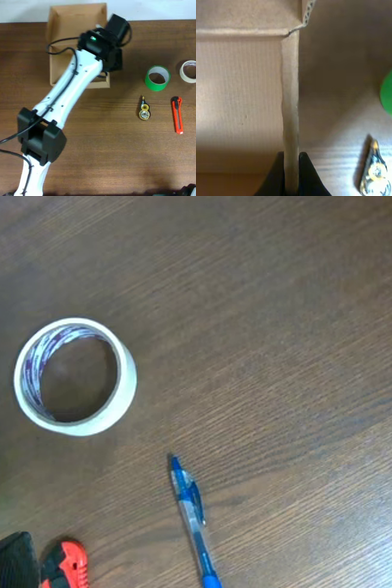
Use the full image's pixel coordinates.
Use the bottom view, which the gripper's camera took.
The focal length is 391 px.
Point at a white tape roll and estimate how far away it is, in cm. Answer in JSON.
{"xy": [85, 418], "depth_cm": 28.9}
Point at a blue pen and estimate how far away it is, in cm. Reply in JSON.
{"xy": [193, 526], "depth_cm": 28.8}
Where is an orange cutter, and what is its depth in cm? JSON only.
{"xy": [67, 585], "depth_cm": 28.2}
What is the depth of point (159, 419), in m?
0.310
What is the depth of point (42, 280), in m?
0.342
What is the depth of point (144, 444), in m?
0.307
